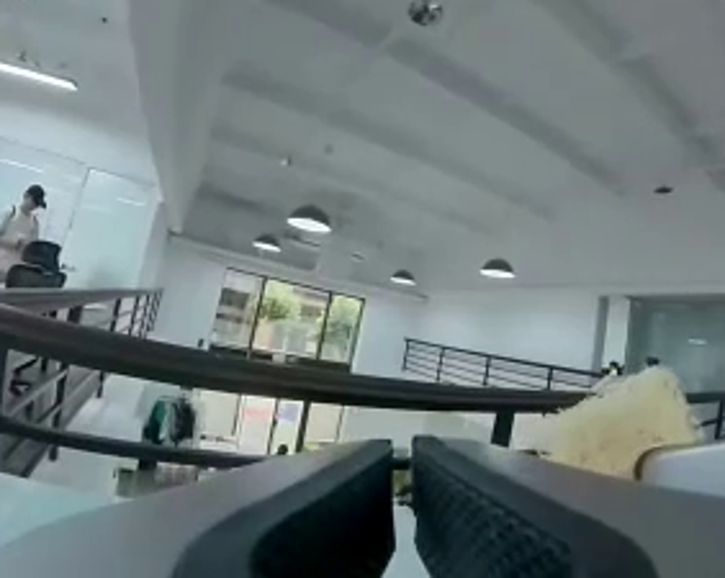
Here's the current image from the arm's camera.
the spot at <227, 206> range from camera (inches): 251.7
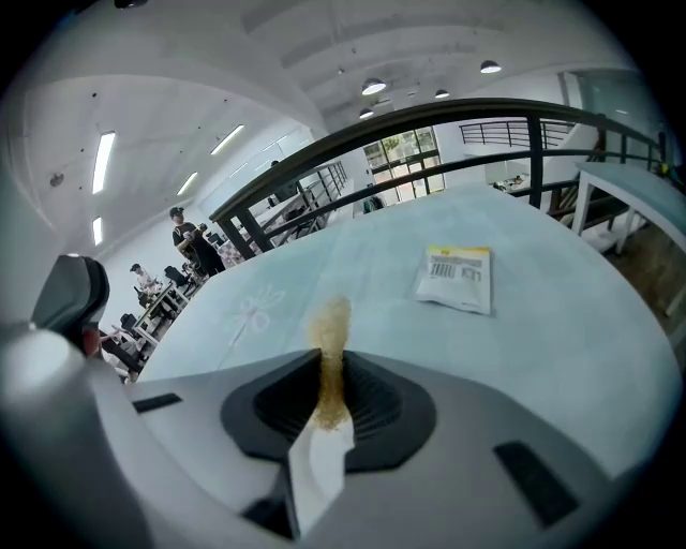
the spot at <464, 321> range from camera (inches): 5.2
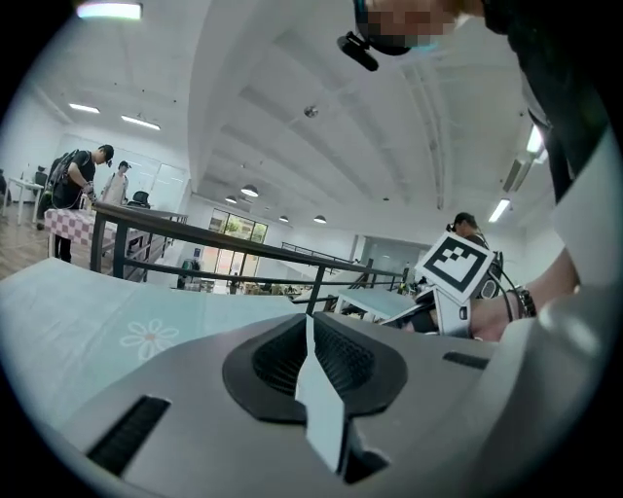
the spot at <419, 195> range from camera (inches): 158.5
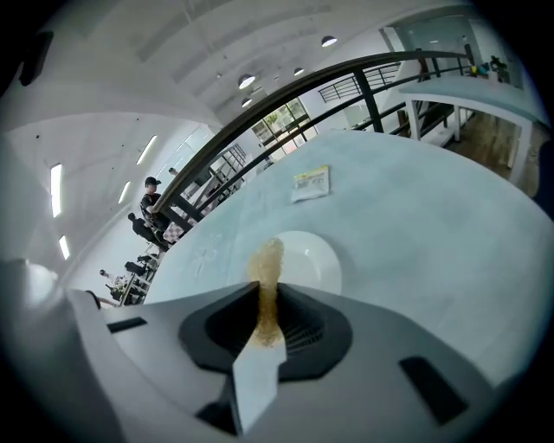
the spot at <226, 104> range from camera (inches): 169.5
